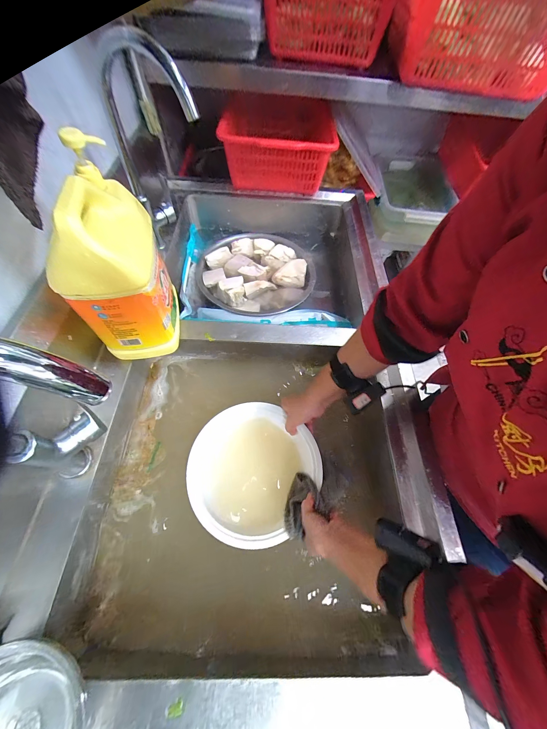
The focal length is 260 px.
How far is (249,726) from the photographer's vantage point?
0.304 metres

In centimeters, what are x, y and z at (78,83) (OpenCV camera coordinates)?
(-36.2, -52.3, 47.6)

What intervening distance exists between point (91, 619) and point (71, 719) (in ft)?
0.447

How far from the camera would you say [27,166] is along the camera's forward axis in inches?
13.43

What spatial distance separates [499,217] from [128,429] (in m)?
0.651

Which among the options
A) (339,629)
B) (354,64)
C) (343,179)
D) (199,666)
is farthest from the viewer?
(343,179)

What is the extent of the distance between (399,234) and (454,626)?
3.703ft

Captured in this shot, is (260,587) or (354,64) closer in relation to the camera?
(260,587)

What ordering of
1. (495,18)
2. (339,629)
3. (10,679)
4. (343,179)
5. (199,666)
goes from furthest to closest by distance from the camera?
1. (343,179)
2. (495,18)
3. (339,629)
4. (199,666)
5. (10,679)

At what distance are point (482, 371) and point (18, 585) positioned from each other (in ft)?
2.087

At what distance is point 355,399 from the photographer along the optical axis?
44.0 centimetres

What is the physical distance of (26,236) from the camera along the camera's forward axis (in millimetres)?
396

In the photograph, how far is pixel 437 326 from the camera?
1.060 feet

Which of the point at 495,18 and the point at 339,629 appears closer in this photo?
the point at 339,629

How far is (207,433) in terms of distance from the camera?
52.2cm

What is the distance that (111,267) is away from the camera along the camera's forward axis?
0.338 meters

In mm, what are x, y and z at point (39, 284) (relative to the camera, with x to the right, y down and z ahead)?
(-389, -133, 426)

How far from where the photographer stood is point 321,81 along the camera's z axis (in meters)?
0.685

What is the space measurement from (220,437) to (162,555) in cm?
21.6

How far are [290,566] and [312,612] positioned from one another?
0.069m

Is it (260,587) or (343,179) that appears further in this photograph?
(343,179)

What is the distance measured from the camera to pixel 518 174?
0.179m

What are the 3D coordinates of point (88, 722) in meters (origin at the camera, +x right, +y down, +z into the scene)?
(-0.212, 0.411, 0.293)
